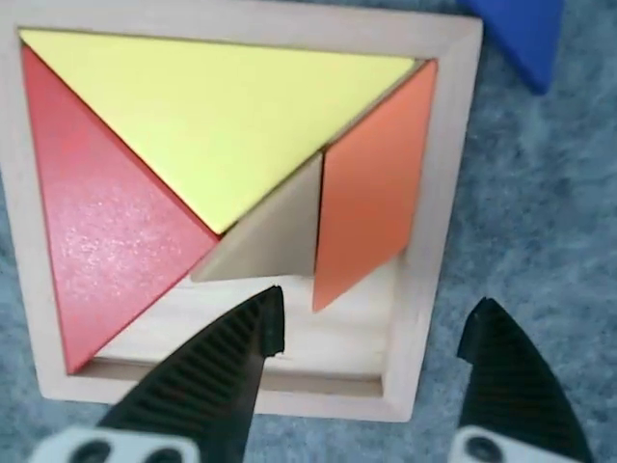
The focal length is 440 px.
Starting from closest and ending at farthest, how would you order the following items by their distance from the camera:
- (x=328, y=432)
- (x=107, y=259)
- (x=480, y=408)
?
(x=480, y=408) → (x=107, y=259) → (x=328, y=432)

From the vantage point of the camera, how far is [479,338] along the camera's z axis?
102 millimetres

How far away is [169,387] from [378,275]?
73 millimetres

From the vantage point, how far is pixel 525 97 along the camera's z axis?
11.9 cm

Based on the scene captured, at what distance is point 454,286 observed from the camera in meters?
0.14

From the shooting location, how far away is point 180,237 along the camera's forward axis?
0.13 m

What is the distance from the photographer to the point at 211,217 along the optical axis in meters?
0.13

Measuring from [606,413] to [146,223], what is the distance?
0.17 m

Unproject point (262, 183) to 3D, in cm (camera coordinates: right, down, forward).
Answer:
(-1.2, -1.2, 12.4)

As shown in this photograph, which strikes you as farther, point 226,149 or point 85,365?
point 85,365

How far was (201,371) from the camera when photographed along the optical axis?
0.09 metres

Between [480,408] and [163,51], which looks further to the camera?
[163,51]

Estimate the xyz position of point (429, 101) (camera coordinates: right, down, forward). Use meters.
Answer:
(0.033, -0.032, 0.115)

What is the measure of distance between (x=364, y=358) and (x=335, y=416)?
0.073ft

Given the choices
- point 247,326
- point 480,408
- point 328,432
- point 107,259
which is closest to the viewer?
point 480,408

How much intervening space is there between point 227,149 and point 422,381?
0.332 feet

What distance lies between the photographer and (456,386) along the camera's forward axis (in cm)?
15.1

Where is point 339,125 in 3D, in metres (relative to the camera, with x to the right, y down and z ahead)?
(0.010, -0.027, 0.116)

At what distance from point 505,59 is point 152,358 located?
0.464ft

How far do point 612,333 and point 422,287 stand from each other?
6.7 cm

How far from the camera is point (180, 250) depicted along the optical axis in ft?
0.43

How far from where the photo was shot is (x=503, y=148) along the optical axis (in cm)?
12.4

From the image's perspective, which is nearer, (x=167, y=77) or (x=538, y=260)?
(x=167, y=77)
